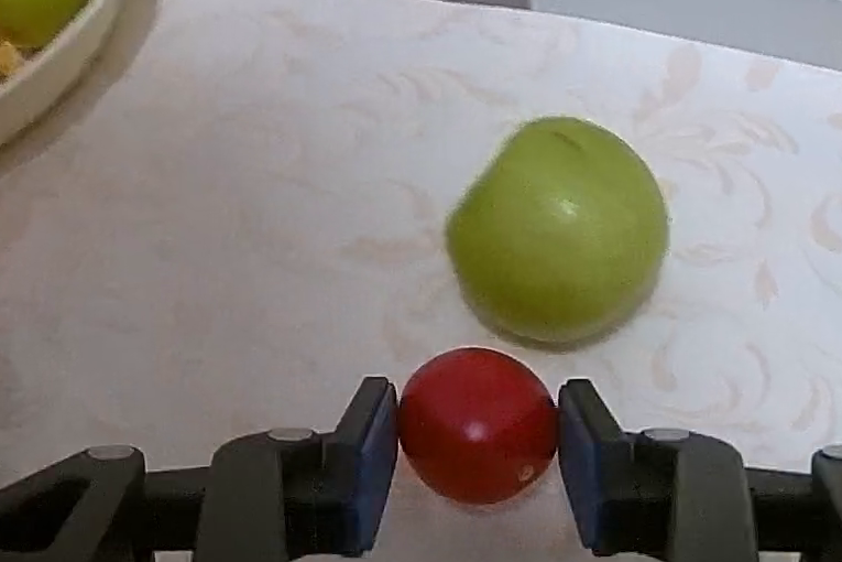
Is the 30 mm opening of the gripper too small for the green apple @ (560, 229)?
yes
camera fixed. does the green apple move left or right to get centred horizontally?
left
